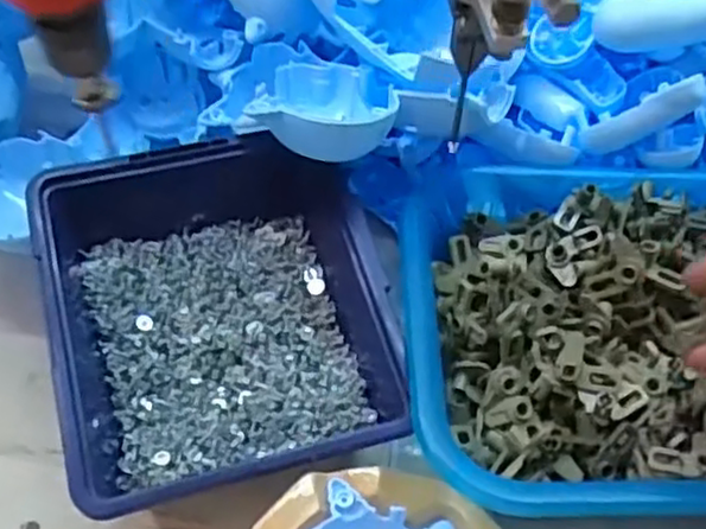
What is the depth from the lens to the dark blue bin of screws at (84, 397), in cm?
37.2
